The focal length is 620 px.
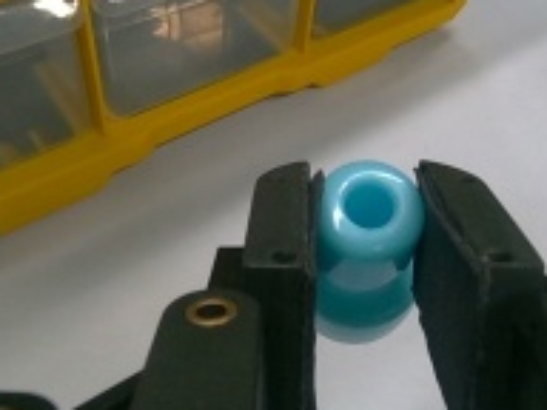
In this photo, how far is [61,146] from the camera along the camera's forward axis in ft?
0.925

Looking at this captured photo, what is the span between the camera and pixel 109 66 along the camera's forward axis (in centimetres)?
26.9

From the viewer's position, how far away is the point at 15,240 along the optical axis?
0.912ft

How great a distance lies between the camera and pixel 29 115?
0.861ft

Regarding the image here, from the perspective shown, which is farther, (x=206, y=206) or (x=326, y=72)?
(x=326, y=72)

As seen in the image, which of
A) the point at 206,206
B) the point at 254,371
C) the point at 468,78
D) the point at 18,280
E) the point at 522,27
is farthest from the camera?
the point at 522,27

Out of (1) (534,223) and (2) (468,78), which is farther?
(2) (468,78)

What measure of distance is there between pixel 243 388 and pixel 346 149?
28.0cm

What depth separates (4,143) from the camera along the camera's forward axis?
0.264 meters

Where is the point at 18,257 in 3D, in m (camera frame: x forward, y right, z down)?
(0.273, -0.110, 0.022)

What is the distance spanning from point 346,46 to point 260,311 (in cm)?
30.1

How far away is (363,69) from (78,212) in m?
0.190

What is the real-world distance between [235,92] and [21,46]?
122 millimetres

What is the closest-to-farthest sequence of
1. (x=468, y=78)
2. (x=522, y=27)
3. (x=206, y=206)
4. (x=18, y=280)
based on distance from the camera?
1. (x=18, y=280)
2. (x=206, y=206)
3. (x=468, y=78)
4. (x=522, y=27)

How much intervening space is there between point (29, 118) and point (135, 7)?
6.7 cm

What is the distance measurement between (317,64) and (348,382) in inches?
6.93

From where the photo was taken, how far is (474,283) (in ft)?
0.247

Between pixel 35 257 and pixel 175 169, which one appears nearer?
pixel 35 257

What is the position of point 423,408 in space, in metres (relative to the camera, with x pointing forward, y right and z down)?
(0.246, 0.060, 0.081)

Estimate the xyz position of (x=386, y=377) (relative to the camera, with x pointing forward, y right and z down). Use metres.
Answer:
(0.253, 0.046, 0.070)

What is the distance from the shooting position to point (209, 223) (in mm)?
293

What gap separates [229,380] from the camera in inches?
2.42

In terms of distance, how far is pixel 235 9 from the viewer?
295 mm
